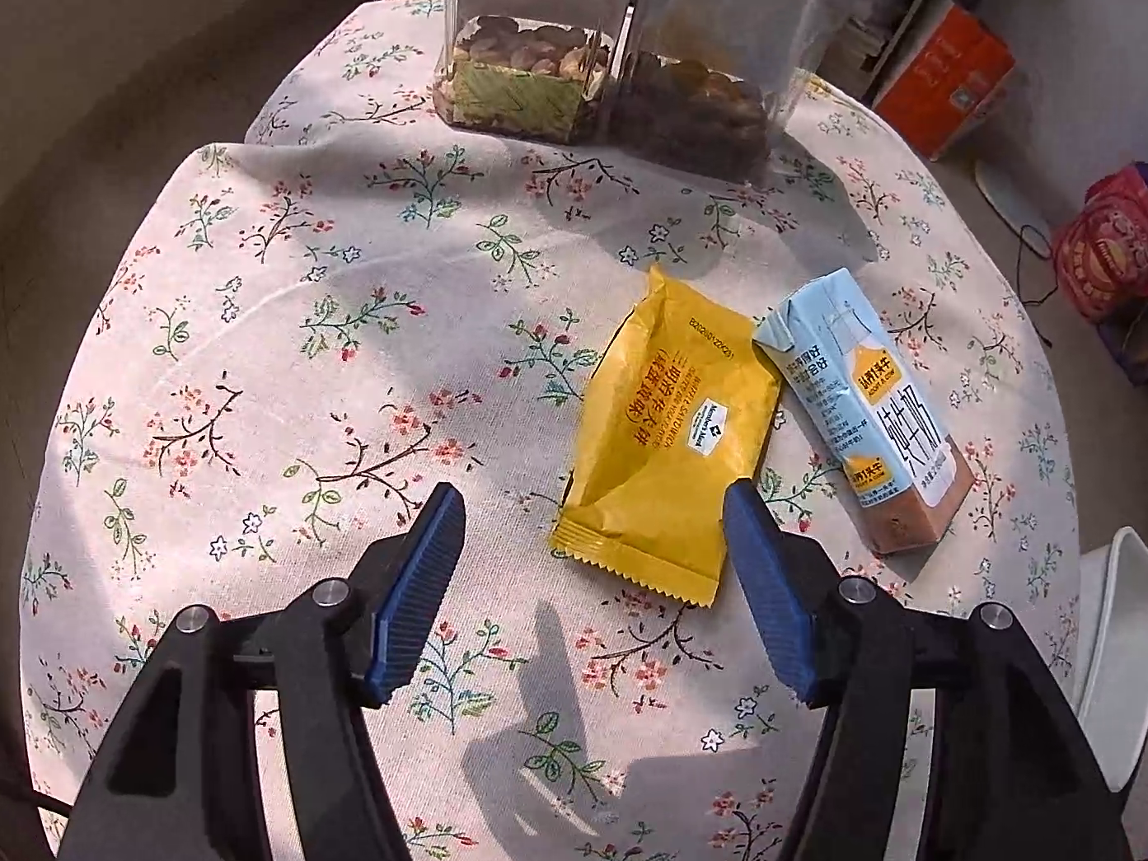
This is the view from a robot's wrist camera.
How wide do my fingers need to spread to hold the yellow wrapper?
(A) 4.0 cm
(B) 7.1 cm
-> B
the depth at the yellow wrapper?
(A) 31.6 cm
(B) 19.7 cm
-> B
